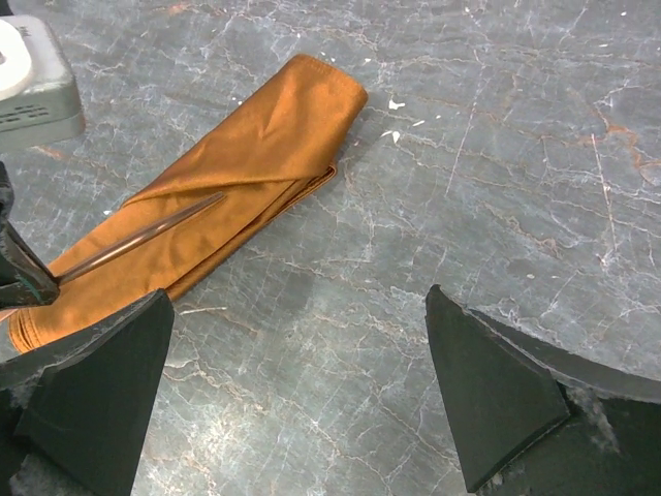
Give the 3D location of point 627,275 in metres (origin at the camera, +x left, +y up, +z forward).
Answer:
(-0.157, -0.015, 0.246)

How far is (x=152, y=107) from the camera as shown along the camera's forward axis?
357 millimetres

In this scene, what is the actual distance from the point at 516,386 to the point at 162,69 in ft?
1.237

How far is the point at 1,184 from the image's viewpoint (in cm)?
16.6

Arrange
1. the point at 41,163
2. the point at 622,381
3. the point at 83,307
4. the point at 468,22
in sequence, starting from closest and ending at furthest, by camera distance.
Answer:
the point at 622,381, the point at 83,307, the point at 468,22, the point at 41,163

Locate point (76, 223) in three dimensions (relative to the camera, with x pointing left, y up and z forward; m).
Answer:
(0.197, 0.019, 0.333)

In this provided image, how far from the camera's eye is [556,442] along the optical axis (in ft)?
0.251

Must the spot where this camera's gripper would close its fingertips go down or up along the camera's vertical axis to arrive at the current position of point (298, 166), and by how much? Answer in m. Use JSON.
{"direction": "up", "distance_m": 0.068}

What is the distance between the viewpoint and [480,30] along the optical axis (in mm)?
317

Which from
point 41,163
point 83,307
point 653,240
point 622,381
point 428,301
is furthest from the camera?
point 41,163

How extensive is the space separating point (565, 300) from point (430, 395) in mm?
89

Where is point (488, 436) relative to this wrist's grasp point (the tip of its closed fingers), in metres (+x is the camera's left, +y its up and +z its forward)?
(-0.047, -0.025, -0.046)

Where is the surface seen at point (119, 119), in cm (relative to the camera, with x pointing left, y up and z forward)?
(17.6, 10.7, 36.1)

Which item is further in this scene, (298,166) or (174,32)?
(174,32)

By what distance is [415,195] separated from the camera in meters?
0.286

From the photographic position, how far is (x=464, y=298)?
0.259m

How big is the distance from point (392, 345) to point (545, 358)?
16.9 cm

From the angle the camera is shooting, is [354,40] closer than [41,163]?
Yes

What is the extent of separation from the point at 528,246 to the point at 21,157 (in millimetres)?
405

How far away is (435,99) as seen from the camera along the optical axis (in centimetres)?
30.6

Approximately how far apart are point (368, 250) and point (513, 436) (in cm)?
19.2

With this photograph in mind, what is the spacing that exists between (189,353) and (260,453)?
0.076m

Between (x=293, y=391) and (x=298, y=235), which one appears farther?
(x=298, y=235)

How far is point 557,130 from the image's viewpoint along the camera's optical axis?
28.1cm

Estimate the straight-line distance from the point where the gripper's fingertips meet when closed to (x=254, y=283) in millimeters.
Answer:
143

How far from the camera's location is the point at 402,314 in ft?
0.859

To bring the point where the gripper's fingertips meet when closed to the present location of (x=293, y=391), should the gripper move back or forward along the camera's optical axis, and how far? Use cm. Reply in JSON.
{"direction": "forward", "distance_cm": 11.0}
